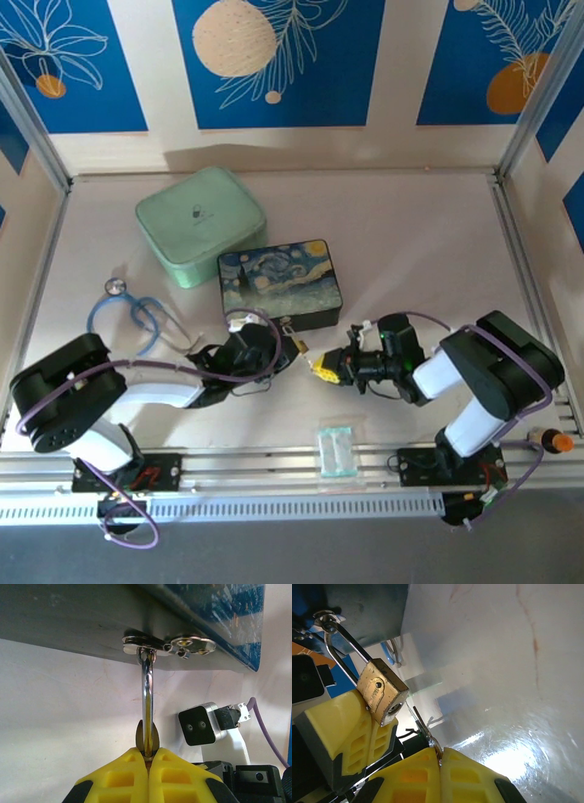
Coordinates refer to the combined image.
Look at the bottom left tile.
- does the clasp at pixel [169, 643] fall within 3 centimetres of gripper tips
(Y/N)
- N
